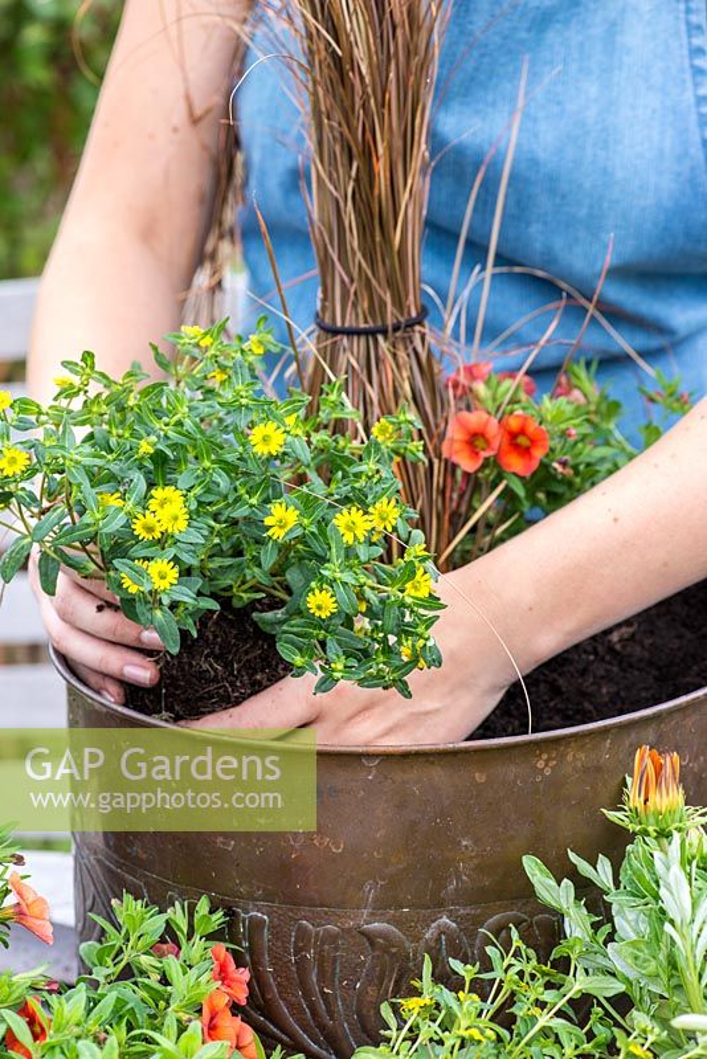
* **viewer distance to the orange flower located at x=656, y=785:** 789 millimetres
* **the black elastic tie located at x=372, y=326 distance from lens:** 937 millimetres
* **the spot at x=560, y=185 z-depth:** 1094 millimetres
